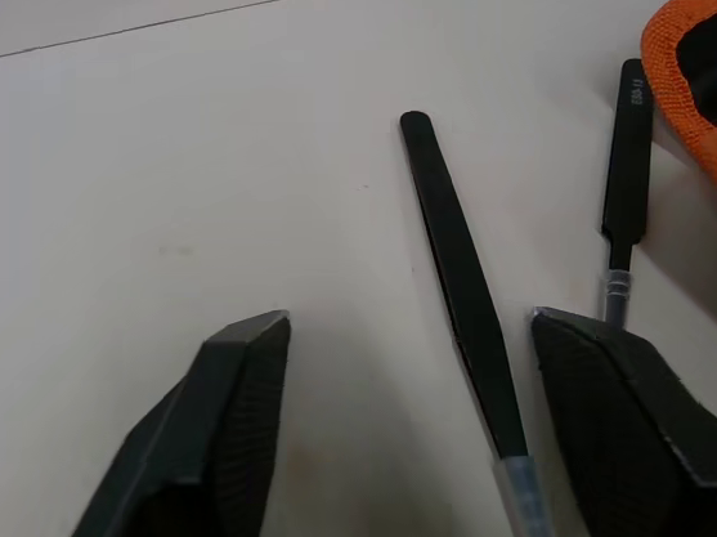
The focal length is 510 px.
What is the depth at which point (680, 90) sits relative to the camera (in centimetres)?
11.6

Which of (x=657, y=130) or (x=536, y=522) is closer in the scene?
(x=536, y=522)

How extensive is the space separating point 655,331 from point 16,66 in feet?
0.614

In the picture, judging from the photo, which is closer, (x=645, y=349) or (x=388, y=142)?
(x=645, y=349)

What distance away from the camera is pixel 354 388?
97mm

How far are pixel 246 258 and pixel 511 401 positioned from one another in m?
0.063

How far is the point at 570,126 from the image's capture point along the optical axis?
129 mm

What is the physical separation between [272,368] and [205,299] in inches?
1.46

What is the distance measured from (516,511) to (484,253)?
0.171 feet

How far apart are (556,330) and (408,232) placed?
0.043 metres

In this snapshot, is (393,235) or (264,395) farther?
(393,235)

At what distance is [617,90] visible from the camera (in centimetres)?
13.5

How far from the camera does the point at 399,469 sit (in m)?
0.089

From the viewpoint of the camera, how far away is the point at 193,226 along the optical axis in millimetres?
118

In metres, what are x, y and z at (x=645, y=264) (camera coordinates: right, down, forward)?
(0.062, -0.001, 0.107)

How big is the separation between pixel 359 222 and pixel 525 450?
6.0cm

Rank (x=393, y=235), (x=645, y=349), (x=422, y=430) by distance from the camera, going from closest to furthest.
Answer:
(x=645, y=349) < (x=422, y=430) < (x=393, y=235)

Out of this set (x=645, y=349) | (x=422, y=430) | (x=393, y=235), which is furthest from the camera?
(x=393, y=235)

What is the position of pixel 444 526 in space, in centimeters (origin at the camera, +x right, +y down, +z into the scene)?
(1.4, 4.3, 8.4)

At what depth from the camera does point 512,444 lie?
3.49 inches

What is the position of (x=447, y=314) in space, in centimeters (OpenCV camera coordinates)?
(1.8, 1.0, 10.5)

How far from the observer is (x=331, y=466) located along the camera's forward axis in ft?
0.293

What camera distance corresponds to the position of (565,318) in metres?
0.085
